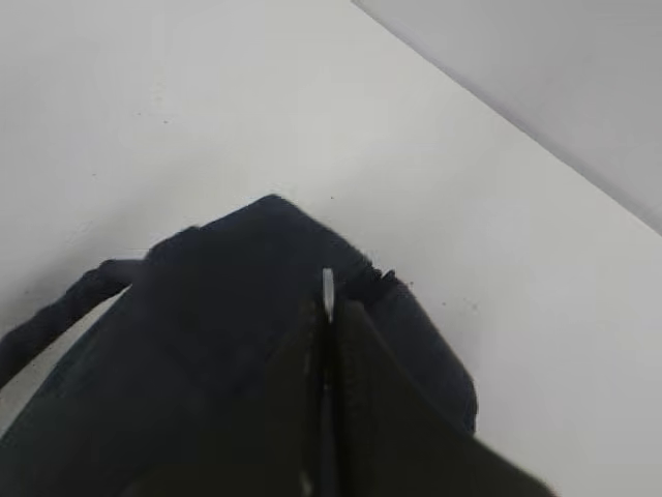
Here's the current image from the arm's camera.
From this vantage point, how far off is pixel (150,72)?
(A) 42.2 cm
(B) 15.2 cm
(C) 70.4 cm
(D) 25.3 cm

A

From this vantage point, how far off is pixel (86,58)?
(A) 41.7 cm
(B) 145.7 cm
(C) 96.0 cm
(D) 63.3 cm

A

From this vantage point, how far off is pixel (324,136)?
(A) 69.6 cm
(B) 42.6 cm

B

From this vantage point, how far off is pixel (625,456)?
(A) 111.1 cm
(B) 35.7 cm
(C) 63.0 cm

B

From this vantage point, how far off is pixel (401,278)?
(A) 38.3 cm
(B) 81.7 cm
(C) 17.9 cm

A

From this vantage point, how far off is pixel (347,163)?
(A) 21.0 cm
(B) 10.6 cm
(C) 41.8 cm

C

